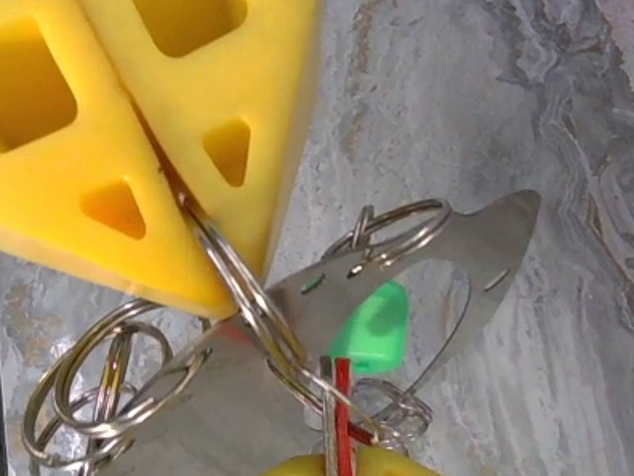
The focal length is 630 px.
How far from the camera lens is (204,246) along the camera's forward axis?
0.065 metres

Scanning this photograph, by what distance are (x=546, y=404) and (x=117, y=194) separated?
0.218 meters

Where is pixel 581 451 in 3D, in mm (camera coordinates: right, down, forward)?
(100, 80, 230)

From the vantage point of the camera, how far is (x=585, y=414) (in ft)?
0.774

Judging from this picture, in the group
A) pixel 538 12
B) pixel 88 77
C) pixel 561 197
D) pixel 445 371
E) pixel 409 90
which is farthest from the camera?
pixel 538 12

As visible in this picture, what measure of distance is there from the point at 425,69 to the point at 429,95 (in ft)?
0.055

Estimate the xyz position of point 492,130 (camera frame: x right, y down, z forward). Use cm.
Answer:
(8.4, -5.1, 29.8)

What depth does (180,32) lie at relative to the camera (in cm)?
6.9

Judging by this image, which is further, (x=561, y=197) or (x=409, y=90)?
(x=409, y=90)

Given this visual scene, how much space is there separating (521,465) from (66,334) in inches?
7.35

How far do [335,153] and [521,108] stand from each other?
9.4 centimetres

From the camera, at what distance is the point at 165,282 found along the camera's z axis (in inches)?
2.51

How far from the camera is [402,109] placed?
0.306 metres

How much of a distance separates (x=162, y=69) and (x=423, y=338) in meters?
0.208

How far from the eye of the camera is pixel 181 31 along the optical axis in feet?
0.226

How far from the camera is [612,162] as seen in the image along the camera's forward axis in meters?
0.288

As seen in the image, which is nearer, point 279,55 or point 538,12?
point 279,55

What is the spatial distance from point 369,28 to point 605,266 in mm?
170

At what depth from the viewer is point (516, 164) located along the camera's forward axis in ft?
0.949

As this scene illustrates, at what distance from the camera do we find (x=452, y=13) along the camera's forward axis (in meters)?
0.335

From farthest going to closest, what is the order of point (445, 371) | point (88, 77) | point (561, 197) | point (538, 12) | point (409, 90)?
1. point (538, 12)
2. point (409, 90)
3. point (561, 197)
4. point (445, 371)
5. point (88, 77)

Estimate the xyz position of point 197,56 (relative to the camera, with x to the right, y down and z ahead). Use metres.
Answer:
(-0.012, -0.018, 0.062)
